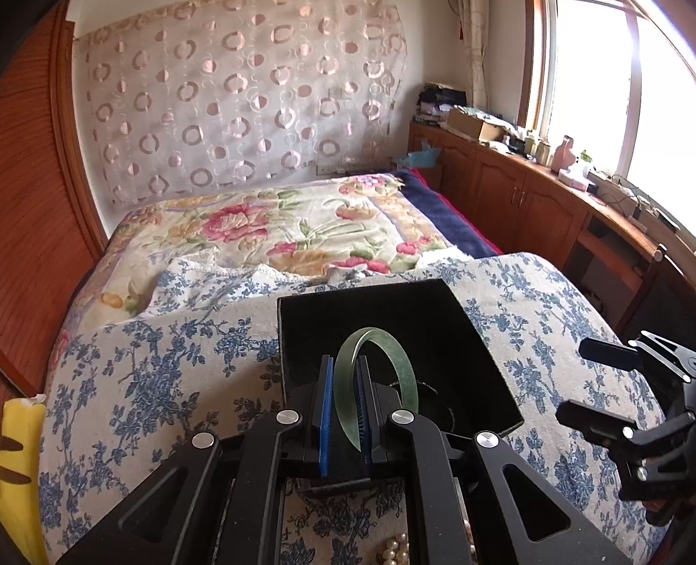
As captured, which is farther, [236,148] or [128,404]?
[236,148]

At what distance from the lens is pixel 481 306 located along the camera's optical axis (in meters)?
0.267

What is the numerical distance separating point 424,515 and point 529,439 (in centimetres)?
18.6

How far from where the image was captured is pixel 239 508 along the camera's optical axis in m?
0.041

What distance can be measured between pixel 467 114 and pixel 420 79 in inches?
25.28

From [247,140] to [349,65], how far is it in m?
0.884

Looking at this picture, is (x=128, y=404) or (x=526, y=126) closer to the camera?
(x=128, y=404)

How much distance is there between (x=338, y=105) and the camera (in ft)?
5.385

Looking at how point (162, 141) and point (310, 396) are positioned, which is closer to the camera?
point (310, 396)

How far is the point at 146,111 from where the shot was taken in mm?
1165

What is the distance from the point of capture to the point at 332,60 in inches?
55.30

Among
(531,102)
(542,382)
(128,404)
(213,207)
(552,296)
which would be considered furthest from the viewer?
(531,102)

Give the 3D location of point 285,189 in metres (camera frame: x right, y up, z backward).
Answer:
(-0.284, 0.428, -1.184)

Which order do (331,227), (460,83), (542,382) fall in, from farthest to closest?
(460,83)
(331,227)
(542,382)

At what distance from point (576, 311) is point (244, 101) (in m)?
1.952

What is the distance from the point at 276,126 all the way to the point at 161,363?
1857 millimetres

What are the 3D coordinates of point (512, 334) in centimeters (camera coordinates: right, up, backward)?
(16.7, -5.0, -23.9)

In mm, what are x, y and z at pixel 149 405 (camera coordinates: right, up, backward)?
(-163, -99, -165)

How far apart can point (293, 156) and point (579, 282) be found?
6.732 feet

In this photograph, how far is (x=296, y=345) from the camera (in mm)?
195

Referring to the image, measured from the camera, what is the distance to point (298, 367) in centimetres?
19.1

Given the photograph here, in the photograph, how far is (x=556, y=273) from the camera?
1.061 feet

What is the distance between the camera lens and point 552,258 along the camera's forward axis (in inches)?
42.05
